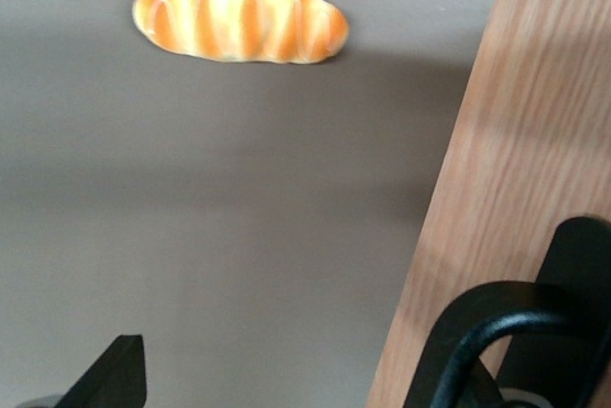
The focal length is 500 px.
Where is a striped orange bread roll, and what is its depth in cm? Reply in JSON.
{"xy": [241, 13], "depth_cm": 30.0}
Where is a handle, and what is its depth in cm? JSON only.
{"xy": [491, 335], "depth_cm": 12.2}
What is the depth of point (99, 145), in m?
0.351
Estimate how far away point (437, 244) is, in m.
0.193
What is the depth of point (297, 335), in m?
0.431
